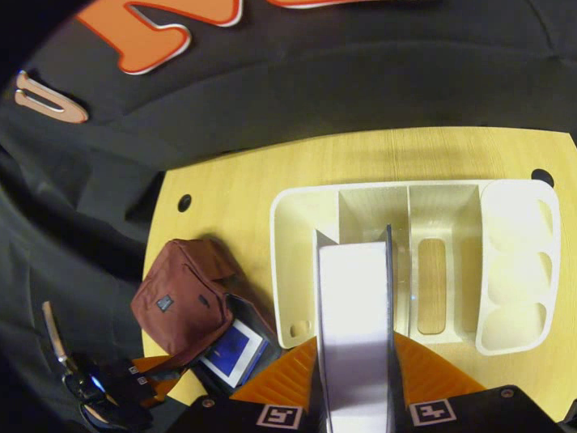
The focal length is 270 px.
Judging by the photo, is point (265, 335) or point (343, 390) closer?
point (343, 390)

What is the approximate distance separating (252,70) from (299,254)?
30.6cm

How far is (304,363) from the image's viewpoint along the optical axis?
0.102 metres

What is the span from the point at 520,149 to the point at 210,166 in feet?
2.493

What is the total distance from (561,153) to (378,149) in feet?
1.381

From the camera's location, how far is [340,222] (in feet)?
0.978

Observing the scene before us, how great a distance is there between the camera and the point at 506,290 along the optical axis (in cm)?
19.8

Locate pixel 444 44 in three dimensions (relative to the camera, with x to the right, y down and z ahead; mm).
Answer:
(148, -215, 183)

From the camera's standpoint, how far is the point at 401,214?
13.20 inches

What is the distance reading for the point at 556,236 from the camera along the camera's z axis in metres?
0.171

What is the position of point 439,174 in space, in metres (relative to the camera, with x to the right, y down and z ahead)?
(0.275, -0.094, 0.423)

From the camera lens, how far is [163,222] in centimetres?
71.8

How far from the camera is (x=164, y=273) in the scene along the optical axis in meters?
0.502

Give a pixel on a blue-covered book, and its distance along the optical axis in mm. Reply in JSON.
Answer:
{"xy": [230, 353], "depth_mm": 444}

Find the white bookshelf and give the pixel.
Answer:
[409,256]

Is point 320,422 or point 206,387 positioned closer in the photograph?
point 320,422

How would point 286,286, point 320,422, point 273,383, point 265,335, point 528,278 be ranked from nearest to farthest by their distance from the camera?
1. point 320,422
2. point 273,383
3. point 528,278
4. point 286,286
5. point 265,335

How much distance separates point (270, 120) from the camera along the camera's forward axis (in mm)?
428

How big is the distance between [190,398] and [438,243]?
750 millimetres
